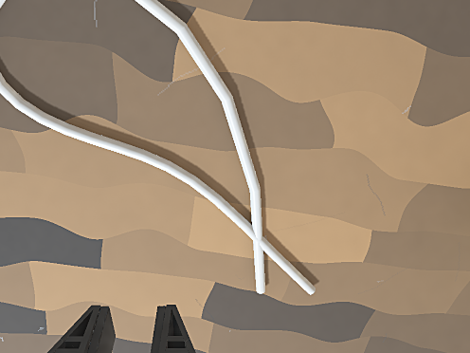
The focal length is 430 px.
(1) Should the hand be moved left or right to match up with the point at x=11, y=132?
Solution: Left.
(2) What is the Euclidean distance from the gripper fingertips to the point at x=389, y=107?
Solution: About 145 mm.
